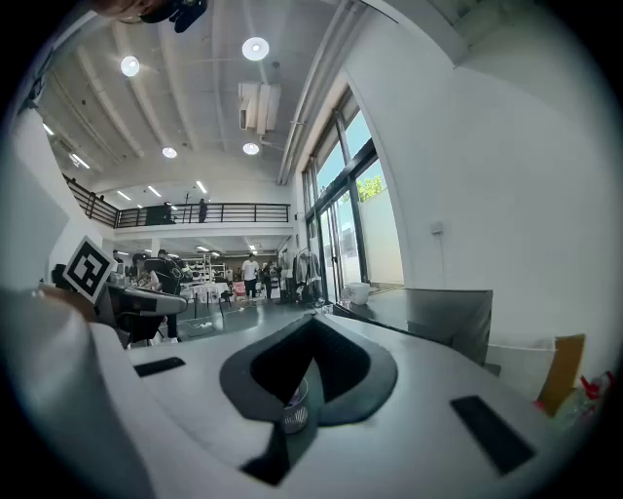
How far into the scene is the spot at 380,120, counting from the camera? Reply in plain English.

The spot at 380,120 is at a depth of 127 centimeters.

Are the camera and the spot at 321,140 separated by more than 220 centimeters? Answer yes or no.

Yes.

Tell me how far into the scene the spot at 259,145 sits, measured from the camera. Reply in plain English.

Looking through the camera, the spot at 259,145 is about 421 centimeters away.

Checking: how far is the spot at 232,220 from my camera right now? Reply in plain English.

The spot at 232,220 is at a depth of 475 centimeters.

